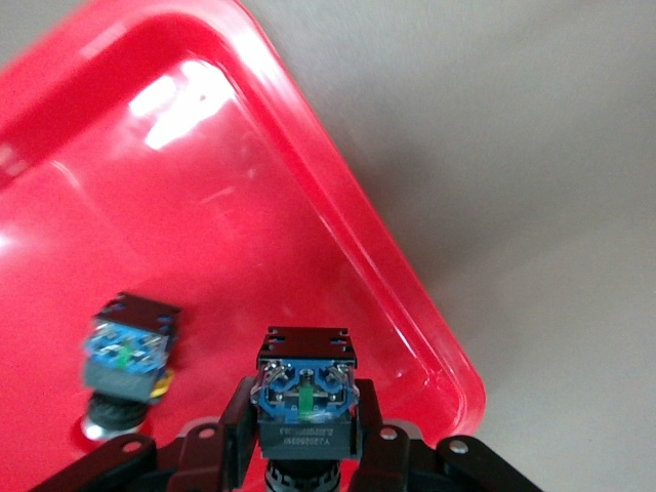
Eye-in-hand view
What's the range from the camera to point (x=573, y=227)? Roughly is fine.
21 cm.

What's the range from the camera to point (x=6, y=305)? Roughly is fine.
20 cm.

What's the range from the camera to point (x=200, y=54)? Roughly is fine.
17 cm.

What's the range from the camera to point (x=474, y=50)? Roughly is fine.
18 cm.

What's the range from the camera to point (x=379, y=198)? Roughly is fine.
20 cm.

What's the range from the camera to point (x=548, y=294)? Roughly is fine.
23 cm.

